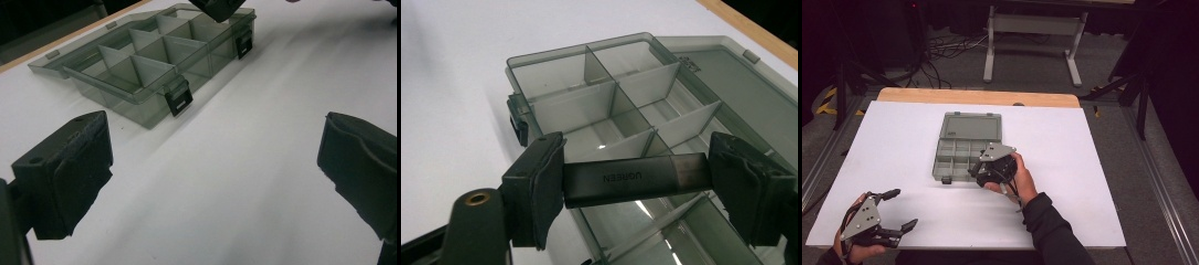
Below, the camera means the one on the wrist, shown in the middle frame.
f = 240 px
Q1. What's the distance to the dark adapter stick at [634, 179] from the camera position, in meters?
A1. In camera coordinates, the dark adapter stick at [634, 179] has a depth of 0.085 meters.

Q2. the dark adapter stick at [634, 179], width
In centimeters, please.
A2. The dark adapter stick at [634, 179] measures 1.4 centimeters across.

